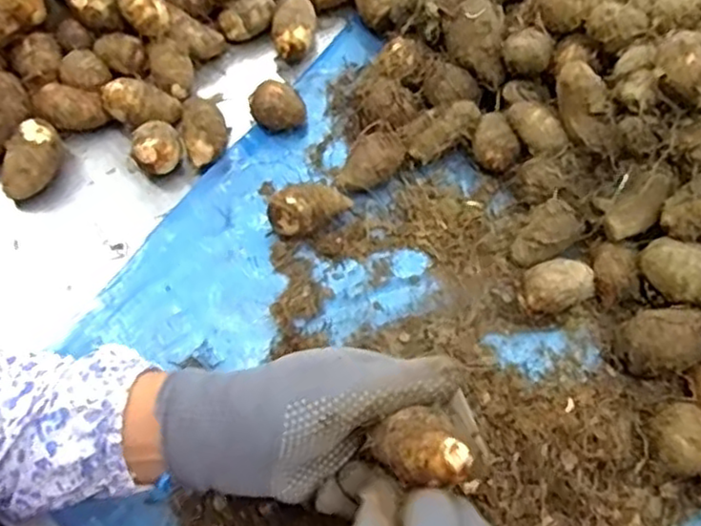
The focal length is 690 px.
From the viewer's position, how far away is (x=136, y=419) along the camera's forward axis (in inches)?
12.81

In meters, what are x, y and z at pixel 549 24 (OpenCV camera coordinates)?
(0.142, -0.169, 0.497)

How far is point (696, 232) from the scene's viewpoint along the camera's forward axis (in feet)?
1.42

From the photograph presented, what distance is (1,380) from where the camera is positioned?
13.35 inches

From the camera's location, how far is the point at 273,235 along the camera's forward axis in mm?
498

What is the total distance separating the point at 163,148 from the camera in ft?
1.65

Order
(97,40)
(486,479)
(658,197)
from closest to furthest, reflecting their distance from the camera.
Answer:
(486,479), (658,197), (97,40)

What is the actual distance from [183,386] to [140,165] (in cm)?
24.1

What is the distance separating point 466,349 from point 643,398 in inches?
4.58

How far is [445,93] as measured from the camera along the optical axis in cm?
52.6

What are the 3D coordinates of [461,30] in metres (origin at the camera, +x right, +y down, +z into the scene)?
(0.082, -0.172, 0.518)

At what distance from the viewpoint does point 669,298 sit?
1.456 feet

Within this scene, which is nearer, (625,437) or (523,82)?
(625,437)

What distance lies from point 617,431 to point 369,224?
215 mm

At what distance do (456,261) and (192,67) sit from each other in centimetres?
25.7

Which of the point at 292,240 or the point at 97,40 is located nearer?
the point at 292,240

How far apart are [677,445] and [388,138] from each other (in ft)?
0.90

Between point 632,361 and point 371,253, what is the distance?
0.19 meters

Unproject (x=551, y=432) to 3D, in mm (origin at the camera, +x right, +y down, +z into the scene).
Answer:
(122, 103, 419)

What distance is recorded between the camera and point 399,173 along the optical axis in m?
0.53

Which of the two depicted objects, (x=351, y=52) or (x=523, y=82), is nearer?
(x=523, y=82)

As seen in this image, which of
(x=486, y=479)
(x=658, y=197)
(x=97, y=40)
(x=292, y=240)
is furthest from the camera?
(x=97, y=40)

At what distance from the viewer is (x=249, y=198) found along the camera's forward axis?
51.6 centimetres
